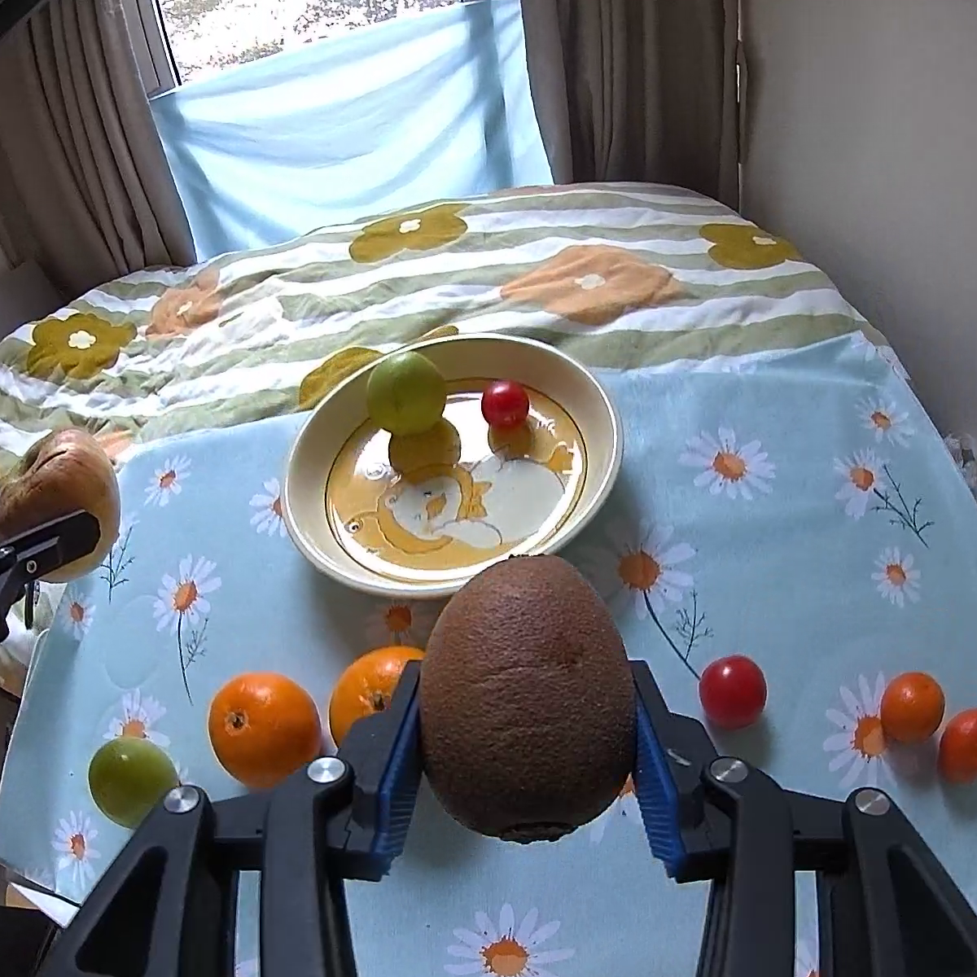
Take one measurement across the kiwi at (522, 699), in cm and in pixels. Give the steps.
Real size ≈ 4.4 cm
Edge pixels: (420, 706), (634, 693)
Apparent size = √((634 − 420)² + (706 − 693)²) = 214 px
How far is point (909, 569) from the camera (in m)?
0.24
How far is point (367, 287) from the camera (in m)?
0.80
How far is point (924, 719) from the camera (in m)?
0.17
